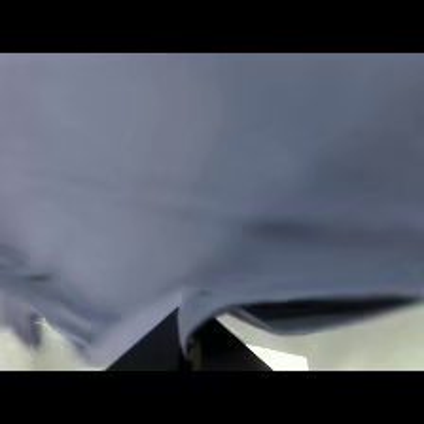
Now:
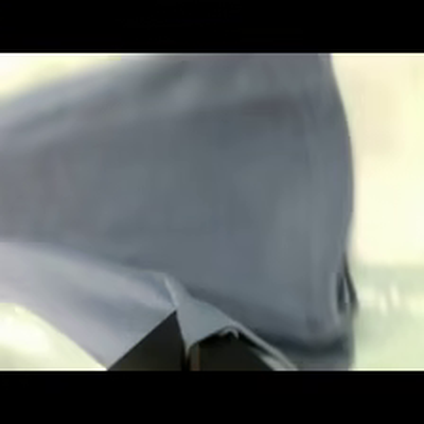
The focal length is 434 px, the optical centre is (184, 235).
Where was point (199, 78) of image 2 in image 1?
out of view
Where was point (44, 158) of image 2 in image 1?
[143, 83]
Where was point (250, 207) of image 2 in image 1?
[400, 147]
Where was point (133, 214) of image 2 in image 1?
[242, 152]
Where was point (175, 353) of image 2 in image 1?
on the gripper
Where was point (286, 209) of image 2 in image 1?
out of view
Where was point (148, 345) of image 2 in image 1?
on the gripper
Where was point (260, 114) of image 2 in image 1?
out of view
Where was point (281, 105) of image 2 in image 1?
out of view
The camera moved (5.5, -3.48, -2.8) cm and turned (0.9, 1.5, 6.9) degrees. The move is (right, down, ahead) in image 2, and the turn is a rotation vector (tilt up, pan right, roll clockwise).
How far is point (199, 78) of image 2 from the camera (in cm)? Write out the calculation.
Match in image 1: out of view, so can't triangulate
Depth by eye: about 23.1 cm
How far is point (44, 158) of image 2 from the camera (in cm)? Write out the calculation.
Match in image 1: (143, 83)
Lens distortion: small
With the camera's turn undone = (143, 83) rotated by (-0.9, -1.5, -6.9) degrees = (114, 97)
Parallax in x = 114 - 44 = 70 px
Pixels from centre = 114 - 184 = -70 px
Depth = (focal length * move right - pixels from centre * move ahead) / parallax = (434 * 5.5 - (-70) * (-2.8)) / 70 = (2387 - 196) / 70 = 2191 / 70 = 31.3 cm
